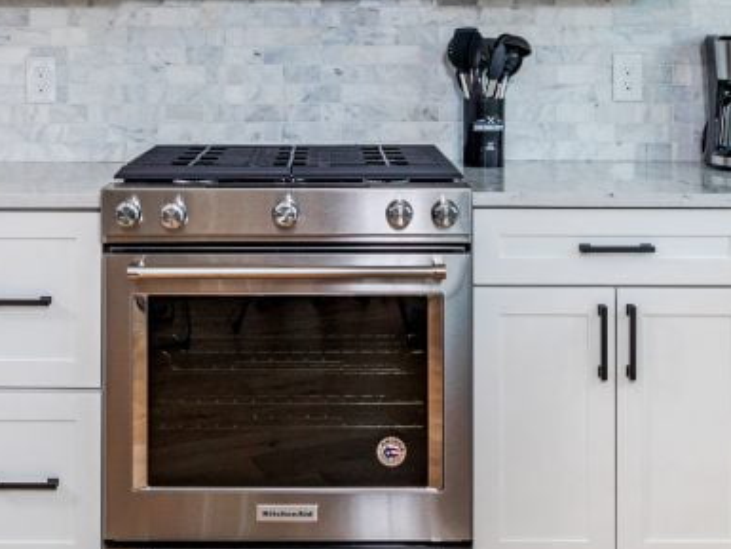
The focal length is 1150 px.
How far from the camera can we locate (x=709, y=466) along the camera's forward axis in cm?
251

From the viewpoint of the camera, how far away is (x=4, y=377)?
2.44 metres

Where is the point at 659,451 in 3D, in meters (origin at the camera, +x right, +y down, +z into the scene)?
(0.62, 0.36, 2.51)

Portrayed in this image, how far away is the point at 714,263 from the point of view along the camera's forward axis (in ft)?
8.01

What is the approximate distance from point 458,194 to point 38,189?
2.92 feet

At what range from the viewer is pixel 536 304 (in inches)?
96.6

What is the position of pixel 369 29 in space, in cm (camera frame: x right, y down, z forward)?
(1, -64, 294)

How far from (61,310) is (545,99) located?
1340 millimetres

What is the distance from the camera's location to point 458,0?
9.62 feet

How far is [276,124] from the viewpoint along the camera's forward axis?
298 centimetres

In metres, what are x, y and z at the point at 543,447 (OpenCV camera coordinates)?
(0.38, 0.35, 2.50)

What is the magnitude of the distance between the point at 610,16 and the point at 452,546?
1.39m

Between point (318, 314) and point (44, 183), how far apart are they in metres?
0.69

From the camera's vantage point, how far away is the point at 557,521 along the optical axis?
253 cm

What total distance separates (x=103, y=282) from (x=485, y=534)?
964 mm

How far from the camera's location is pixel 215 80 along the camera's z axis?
2964 mm

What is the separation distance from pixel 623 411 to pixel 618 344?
0.47 ft

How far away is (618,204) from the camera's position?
241cm
